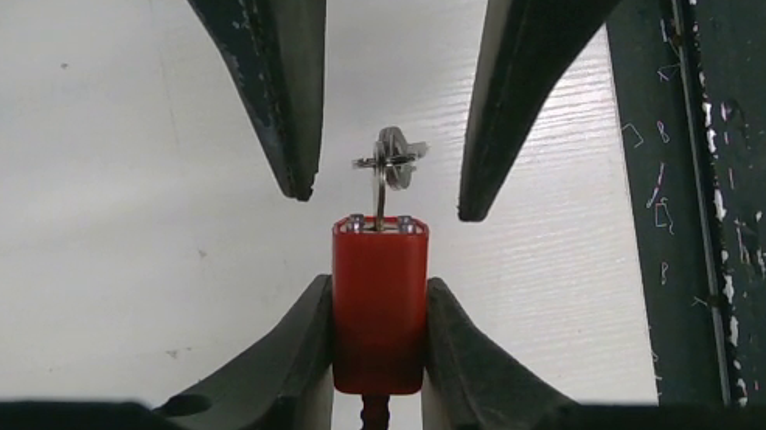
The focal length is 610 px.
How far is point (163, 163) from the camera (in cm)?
33.5
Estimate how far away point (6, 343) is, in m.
0.350
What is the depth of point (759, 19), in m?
0.310
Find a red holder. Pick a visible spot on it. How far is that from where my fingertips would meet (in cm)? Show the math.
Where the fingertips would meet: at (376, 286), depth ≈ 14.9 cm
Red holder: at (379, 266), depth ≈ 11.1 cm
Ahead = object depth - fingertip depth = 11.1 - 14.9 = -3.8 cm
Right of the fingertips ≈ 0.2 cm
Down from the fingertips ≈ -0.8 cm
Distance = sqrt(ahead^2 + right^2 + down^2) = sqrt((-3.8)^2 + 0.2^2 + (-0.8)^2) = 3.9 cm
